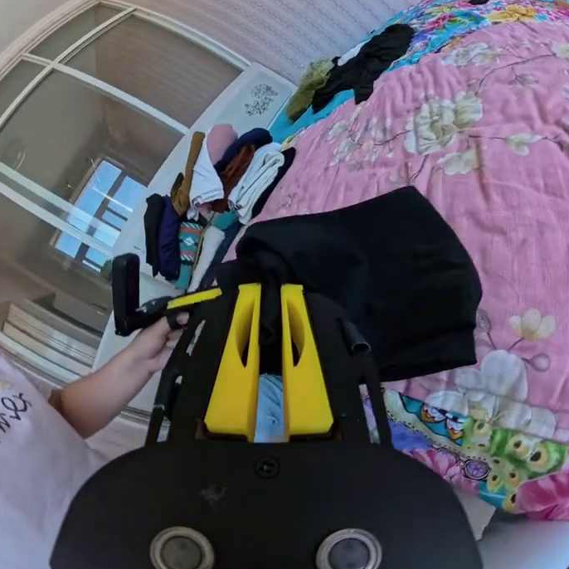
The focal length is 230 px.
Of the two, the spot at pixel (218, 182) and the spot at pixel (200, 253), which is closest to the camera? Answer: the spot at pixel (218, 182)
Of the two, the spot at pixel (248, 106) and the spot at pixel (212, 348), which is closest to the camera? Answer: the spot at pixel (212, 348)
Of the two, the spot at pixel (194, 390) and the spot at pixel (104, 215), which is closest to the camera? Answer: the spot at pixel (194, 390)
